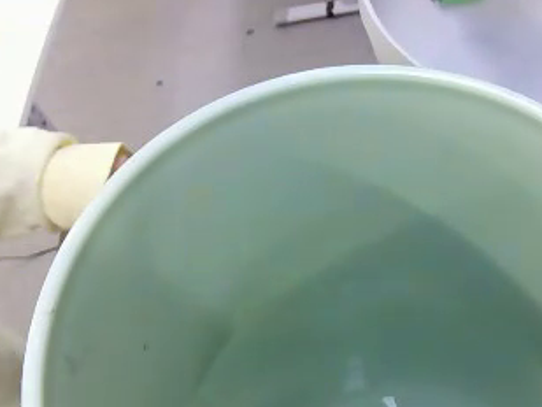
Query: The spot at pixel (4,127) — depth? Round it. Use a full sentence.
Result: From where the picture was taken, the spot at pixel (4,127) is about 0.75 metres away.
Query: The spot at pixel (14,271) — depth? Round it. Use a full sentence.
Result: From where the picture was taken, the spot at pixel (14,271) is about 1.73 metres away.
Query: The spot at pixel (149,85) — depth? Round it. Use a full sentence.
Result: From where the picture was taken, the spot at pixel (149,85) is about 2.05 metres away.
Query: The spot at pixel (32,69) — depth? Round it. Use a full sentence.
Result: From where the picture was taken, the spot at pixel (32,69) is about 0.80 metres away.
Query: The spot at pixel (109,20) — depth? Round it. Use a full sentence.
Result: From where the picture was taken, the spot at pixel (109,20) is about 2.33 metres away.
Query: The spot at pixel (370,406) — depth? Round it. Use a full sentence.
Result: From where the picture was taken, the spot at pixel (370,406) is about 0.17 metres away.
